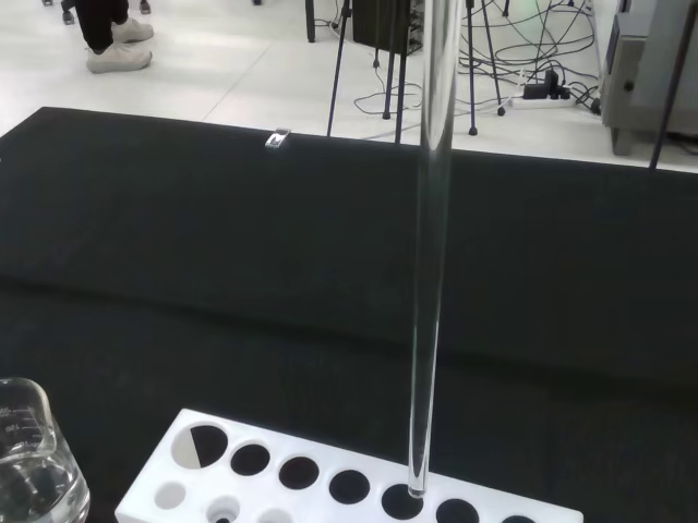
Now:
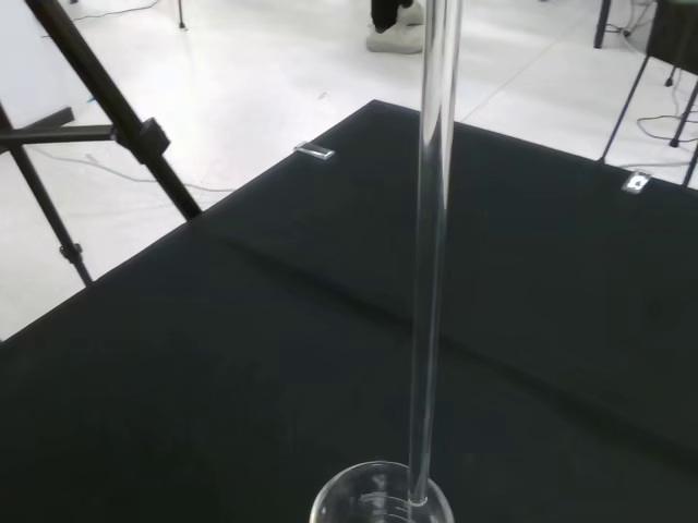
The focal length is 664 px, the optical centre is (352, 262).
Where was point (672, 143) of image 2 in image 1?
[384, 116]
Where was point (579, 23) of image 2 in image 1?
[293, 22]
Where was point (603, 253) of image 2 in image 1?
[247, 198]
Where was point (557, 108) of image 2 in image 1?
[284, 101]
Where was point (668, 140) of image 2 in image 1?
[381, 114]
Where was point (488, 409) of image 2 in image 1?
[141, 338]
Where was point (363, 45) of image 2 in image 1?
[84, 68]
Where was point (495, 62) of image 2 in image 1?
[221, 67]
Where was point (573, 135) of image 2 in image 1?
[300, 123]
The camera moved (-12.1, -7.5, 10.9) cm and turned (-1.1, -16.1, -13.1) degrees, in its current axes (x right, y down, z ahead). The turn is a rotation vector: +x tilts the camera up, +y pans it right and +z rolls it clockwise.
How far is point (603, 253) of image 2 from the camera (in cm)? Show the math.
Same point in image 1: (247, 198)
Lens distortion: small
Corrected for the turn = (247, 198) rotated by (1.1, 16.1, 13.1) degrees = (452, 184)
Shift in x = 452 − 603 = -151 px
Pixels from centre = 452 − 352 = 100 px
Depth = (focal length × move right − pixels from centre × move ahead) ÷ shift = (664 × (-12.1) − 100 × 10.9) ÷ (-151) = (-8034.4 − 1090) ÷ (-151) = -9124.4 ÷ (-151) = 60.4 cm
